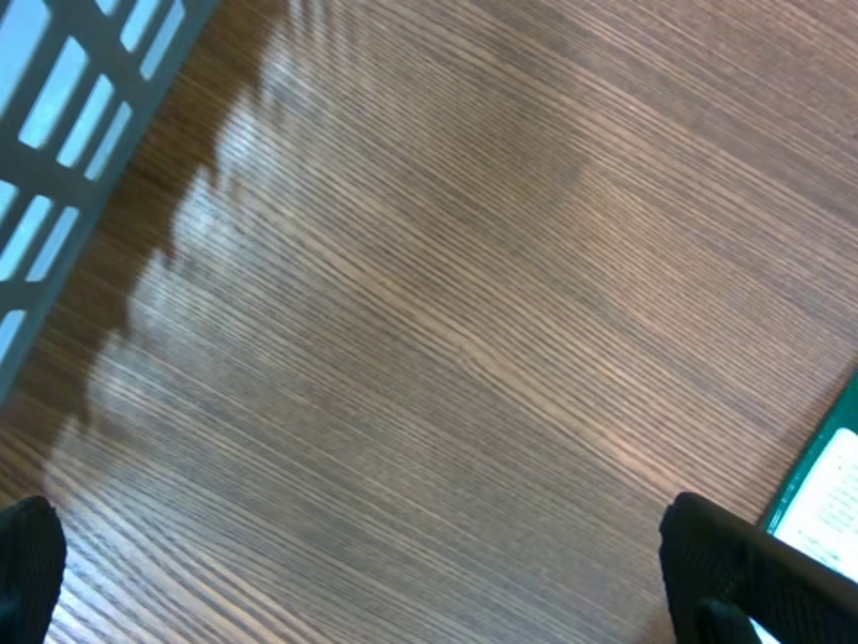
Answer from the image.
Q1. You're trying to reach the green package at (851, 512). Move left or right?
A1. right

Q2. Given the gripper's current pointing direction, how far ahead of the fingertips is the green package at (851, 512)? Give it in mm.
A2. 108

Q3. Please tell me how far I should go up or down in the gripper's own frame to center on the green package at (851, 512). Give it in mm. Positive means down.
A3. 101

